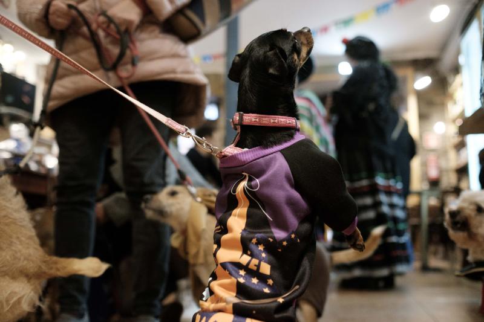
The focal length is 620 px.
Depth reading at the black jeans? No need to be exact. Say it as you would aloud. seven feet
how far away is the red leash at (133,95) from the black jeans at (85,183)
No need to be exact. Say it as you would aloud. one foot
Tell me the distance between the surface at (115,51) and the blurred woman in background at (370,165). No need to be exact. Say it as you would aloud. six feet
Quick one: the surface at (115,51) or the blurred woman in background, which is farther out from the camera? the blurred woman in background
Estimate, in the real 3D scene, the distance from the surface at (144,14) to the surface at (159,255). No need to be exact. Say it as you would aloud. three feet
